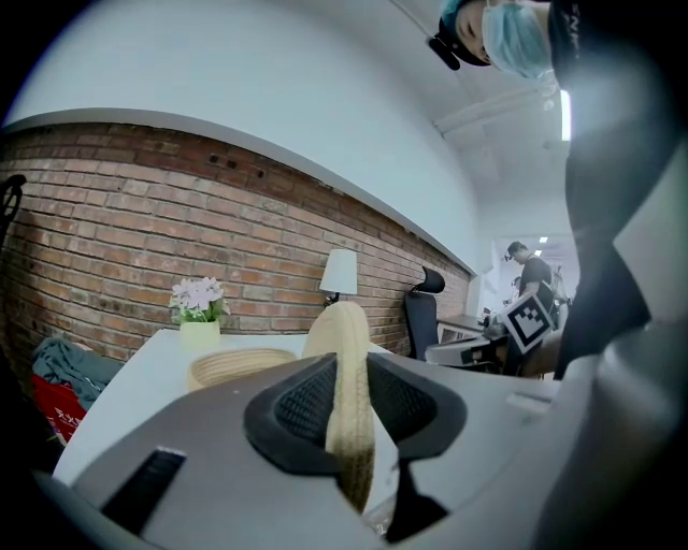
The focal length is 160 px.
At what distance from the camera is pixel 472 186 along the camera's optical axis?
6.564ft

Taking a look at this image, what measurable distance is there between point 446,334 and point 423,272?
2.878 ft

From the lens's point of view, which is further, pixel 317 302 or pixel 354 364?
pixel 317 302

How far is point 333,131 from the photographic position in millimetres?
567

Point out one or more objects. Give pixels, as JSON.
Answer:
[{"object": "brick wall", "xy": [129, 226]}]

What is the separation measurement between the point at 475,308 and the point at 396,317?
81.58 inches

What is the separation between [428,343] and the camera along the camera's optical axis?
1059 mm

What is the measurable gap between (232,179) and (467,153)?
8.640ft

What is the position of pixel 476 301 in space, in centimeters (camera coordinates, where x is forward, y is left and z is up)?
(218.9, -211.8, -43.3)

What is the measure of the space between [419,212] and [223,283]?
3.707 feet

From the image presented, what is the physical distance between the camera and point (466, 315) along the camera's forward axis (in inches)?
82.27

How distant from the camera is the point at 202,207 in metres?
0.437

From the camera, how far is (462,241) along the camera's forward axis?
5.136 feet

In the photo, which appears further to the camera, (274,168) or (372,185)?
(372,185)

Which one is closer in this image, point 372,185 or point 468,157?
point 372,185

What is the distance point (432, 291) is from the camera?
43.10 inches

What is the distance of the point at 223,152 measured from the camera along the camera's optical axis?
44.5 centimetres

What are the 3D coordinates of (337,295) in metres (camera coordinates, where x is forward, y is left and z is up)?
(0.685, 0.036, -0.091)
